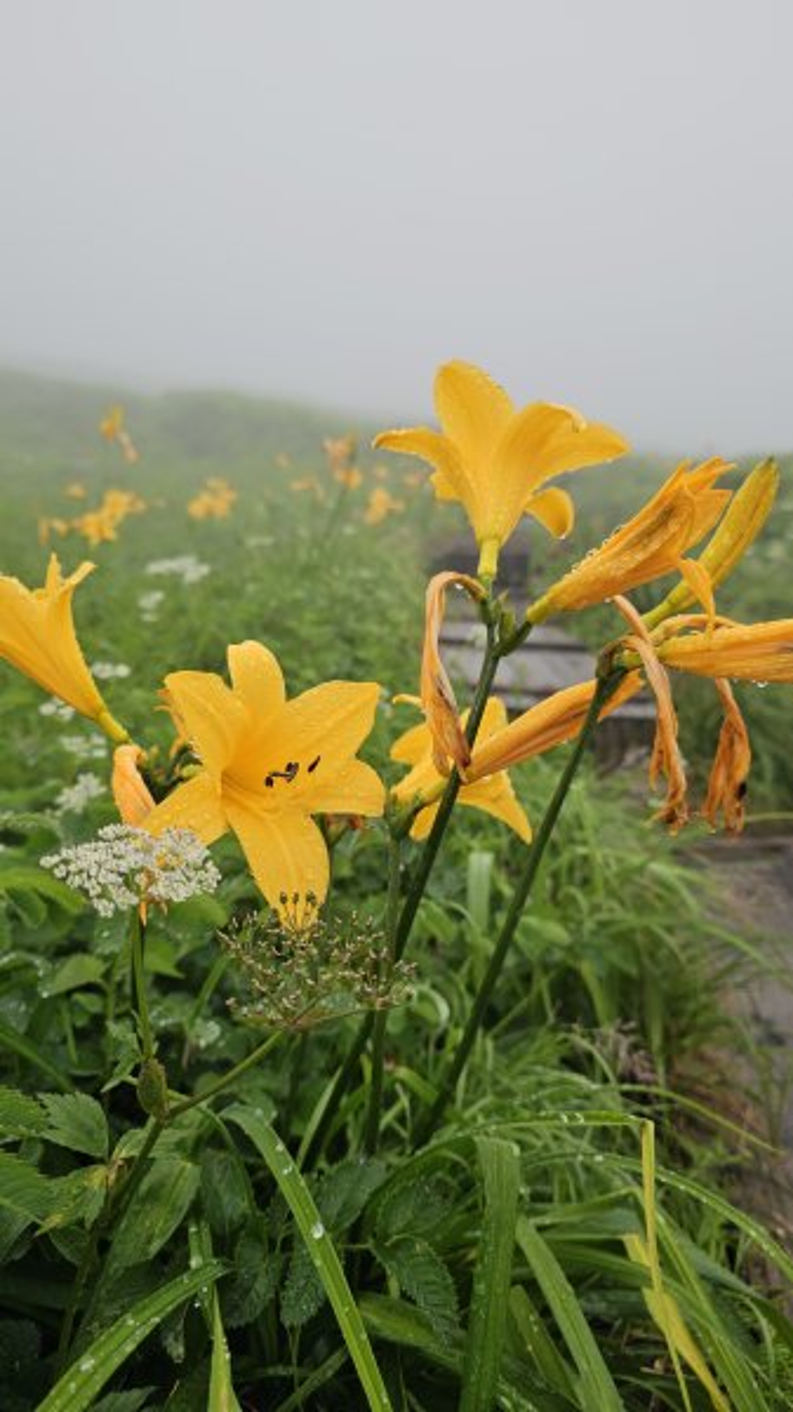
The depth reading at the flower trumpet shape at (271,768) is 45.7cm.
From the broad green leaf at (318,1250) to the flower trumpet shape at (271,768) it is 16.5cm.
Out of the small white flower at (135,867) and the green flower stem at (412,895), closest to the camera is the small white flower.
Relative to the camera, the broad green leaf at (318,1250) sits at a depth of 44.0cm.
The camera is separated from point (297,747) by 45.2cm.
